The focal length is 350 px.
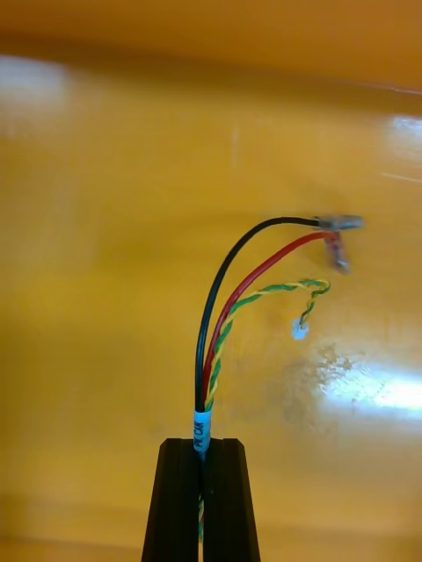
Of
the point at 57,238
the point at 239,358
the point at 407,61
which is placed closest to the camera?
the point at 407,61

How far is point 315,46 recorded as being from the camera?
10.7cm

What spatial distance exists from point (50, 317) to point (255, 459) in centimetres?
12.6

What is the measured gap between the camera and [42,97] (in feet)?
0.376

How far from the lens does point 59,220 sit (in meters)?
0.132

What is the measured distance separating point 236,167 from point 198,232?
1.08 inches

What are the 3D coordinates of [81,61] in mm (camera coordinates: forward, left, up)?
(110, 39, 70)

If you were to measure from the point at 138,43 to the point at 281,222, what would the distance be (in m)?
0.076

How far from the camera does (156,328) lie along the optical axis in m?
0.150

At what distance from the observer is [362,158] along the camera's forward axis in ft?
0.395

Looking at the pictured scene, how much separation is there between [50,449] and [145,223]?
0.135m

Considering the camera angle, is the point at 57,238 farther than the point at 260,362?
No

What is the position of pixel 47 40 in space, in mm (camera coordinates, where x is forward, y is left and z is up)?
(108, 49, 76)

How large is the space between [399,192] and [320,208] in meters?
0.029

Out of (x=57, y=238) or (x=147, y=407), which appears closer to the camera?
(x=57, y=238)

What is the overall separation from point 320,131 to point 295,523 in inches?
8.35

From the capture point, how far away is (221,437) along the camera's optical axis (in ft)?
0.573

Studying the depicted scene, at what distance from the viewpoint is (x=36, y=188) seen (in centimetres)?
12.7

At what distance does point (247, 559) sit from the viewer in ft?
0.225

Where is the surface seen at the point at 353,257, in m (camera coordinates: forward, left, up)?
(0.135, -0.059, 0.009)

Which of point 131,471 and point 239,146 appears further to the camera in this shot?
point 131,471

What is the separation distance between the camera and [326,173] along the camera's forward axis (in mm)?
123

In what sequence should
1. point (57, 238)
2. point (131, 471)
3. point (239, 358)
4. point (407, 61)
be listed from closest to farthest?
point (407, 61) → point (57, 238) → point (239, 358) → point (131, 471)
